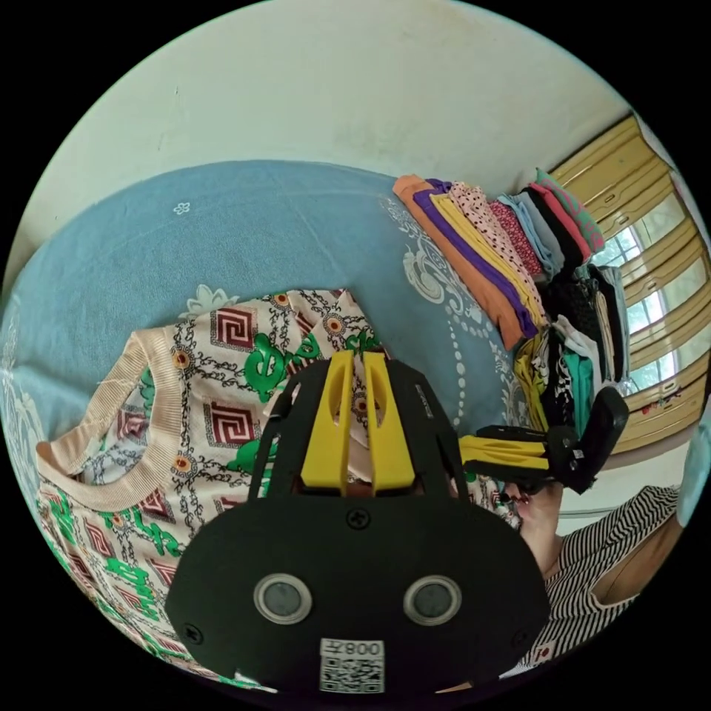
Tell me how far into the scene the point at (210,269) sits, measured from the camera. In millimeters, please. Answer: 173 mm
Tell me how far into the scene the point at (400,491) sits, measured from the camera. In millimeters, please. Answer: 61 mm
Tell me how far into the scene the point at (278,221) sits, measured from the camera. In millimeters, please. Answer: 233 mm
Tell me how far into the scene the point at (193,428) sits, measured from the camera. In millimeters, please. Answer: 126 mm
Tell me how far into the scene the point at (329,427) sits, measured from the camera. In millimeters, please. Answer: 78 mm
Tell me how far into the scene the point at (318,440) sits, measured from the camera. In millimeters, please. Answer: 74 mm
